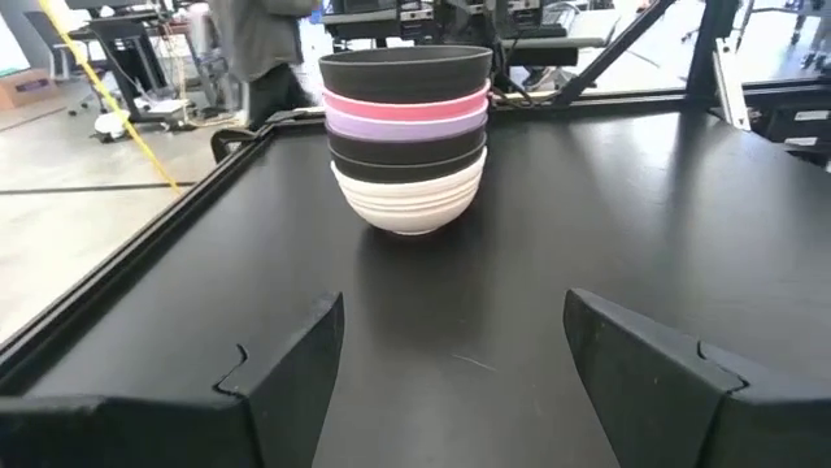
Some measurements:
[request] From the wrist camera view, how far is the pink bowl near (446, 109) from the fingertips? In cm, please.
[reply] About 24 cm straight-line.
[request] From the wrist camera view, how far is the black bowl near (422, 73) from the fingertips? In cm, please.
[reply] About 24 cm straight-line.
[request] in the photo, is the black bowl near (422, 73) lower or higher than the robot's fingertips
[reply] The black bowl near (422, 73) is higher in the photo.
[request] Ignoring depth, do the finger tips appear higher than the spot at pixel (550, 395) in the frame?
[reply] Yes.
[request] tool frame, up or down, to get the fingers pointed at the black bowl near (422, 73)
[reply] It's up.
